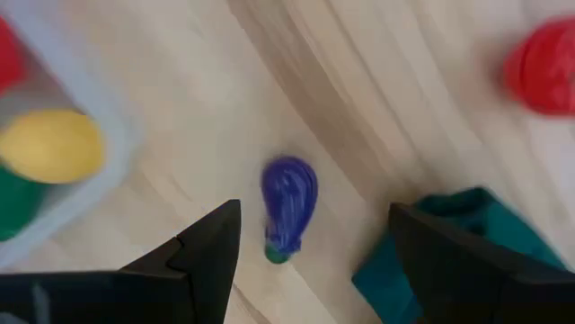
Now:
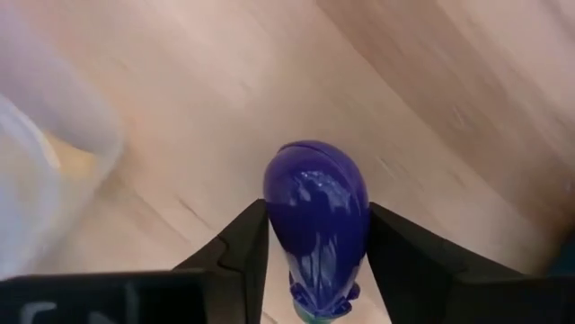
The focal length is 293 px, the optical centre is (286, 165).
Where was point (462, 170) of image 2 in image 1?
[345, 183]
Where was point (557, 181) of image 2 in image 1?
[390, 195]
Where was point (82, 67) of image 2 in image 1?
[126, 85]
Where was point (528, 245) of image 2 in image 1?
[376, 229]
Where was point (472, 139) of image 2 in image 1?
[351, 166]
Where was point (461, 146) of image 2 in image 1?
[345, 169]
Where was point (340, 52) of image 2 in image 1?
[288, 108]
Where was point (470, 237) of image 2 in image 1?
[346, 222]
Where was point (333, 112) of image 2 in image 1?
[280, 139]
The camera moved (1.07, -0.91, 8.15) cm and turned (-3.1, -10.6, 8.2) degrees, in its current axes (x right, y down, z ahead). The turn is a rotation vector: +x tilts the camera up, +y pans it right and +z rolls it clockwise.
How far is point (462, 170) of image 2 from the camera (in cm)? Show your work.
Match in image 1: (345, 183)
Lens distortion: small
Corrected for the turn = (345, 183) rotated by (3.1, 10.6, -8.2) degrees = (405, 155)
Parallax in x = 405 - 462 = -57 px
Pixels from centre = 405 - 286 = 119 px
Depth = (focal length * move right - pixels from centre * move ahead) / parallax = (293 * 1.07 - 119 * 8.15) / (-57) = (313.51 - 969.85) / (-57) = -656.34 / (-57) = 11.5 cm
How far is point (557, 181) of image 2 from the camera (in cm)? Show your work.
Match in image 1: (390, 195)
Lens distortion: small
Corrected for the turn = (390, 195) rotated by (3.1, 10.6, -8.2) degrees = (458, 161)
Parallax in x = 458 - 557 = -99 px
Pixels from centre = 458 - 286 = 172 px
Depth = (focal length * move right - pixels from centre * move ahead) / parallax = (293 * 1.07 - 172 * 8.15) / (-99) = (313.51 - 1401.8) / (-99) = -1088.29 / (-99) = 11.0 cm
